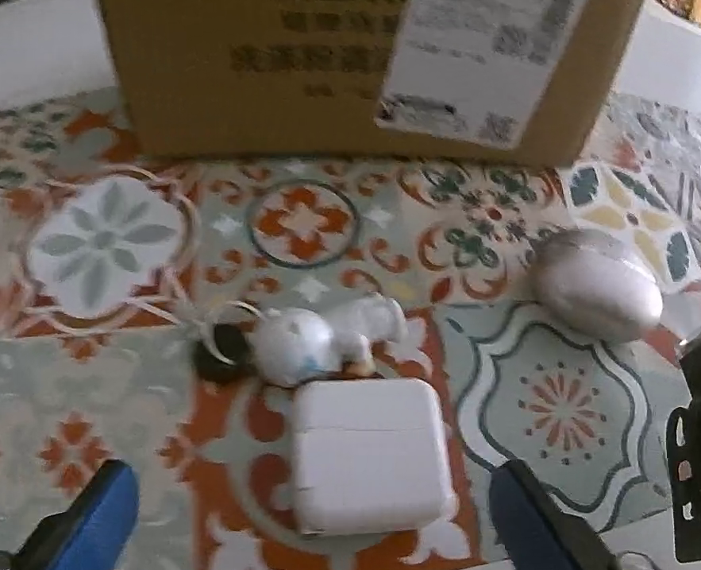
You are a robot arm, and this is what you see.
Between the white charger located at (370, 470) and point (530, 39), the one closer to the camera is the white charger located at (370, 470).
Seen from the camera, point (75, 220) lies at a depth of 20.8 centimetres.
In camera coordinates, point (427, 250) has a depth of 21.2 centimetres.
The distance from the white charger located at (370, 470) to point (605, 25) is 20.5 centimetres.
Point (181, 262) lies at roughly 19.7 centimetres from the camera.
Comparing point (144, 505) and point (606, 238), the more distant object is point (606, 238).
